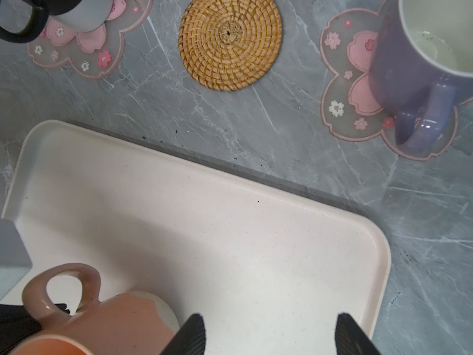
From the end effector fingertips to the lavender cup at 457,51 it is 25.3 cm.
